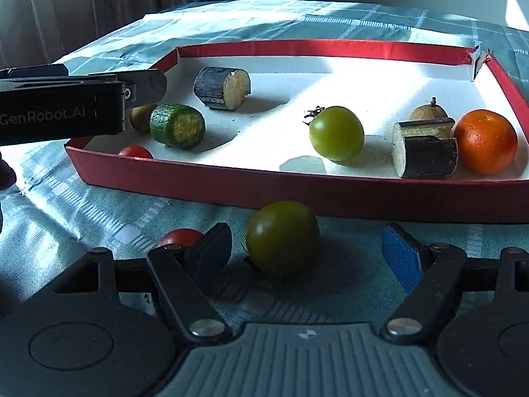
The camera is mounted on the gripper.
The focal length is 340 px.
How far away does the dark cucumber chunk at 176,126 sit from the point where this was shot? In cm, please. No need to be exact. 22cm
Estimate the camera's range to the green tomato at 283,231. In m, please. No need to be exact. 0.14m
